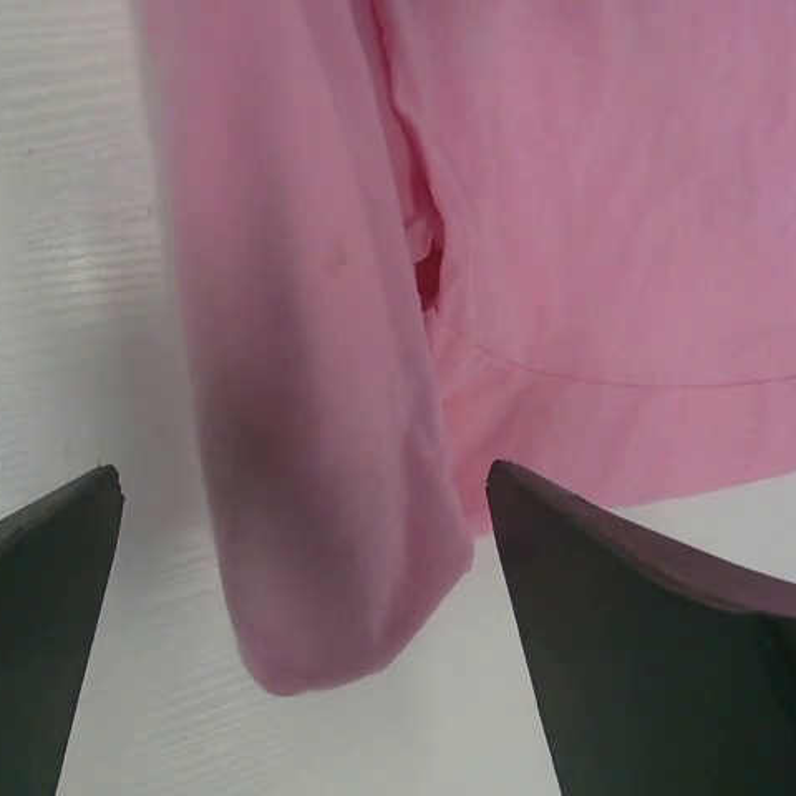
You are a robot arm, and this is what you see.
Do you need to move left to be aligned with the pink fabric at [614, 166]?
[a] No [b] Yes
[a]
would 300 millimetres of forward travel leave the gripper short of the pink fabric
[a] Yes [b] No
[b]
